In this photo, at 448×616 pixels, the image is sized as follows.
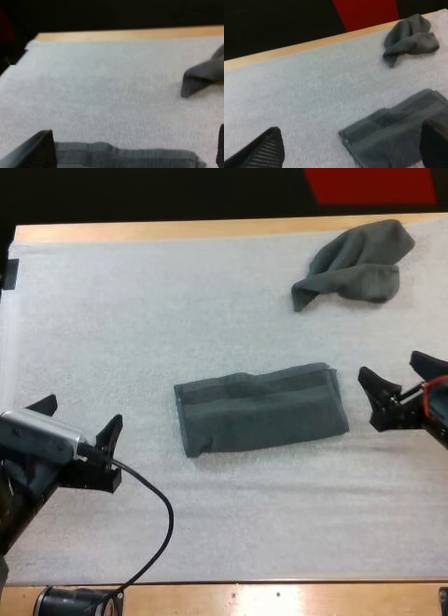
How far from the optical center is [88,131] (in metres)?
0.507

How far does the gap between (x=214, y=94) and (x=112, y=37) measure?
1.123 feet

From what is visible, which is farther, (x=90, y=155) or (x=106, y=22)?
(x=106, y=22)

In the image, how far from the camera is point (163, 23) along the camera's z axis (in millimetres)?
687

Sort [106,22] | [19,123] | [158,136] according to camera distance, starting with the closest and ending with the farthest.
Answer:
1. [158,136]
2. [19,123]
3. [106,22]

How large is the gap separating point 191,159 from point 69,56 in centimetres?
45.5

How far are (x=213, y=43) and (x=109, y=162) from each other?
0.331 meters

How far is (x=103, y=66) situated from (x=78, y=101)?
11.4cm

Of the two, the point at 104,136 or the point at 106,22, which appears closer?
the point at 104,136

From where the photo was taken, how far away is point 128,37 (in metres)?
0.674

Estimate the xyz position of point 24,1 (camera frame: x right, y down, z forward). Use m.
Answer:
(-0.372, -0.353, 1.115)

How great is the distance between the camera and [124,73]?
0.585 metres

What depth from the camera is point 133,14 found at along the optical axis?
777 mm

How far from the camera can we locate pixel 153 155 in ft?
1.373

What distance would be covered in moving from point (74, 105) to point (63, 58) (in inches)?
7.73

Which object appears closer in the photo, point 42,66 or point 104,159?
point 104,159

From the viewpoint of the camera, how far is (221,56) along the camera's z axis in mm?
444

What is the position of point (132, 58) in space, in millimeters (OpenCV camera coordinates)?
(49, -62, 612)

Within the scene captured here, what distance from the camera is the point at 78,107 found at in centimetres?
56.6

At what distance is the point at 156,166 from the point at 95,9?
0.615 metres

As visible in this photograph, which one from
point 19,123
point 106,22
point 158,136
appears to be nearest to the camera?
point 158,136

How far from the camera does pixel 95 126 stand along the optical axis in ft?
1.669

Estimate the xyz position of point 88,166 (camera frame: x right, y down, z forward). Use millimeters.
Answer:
(-42, 147, 449)
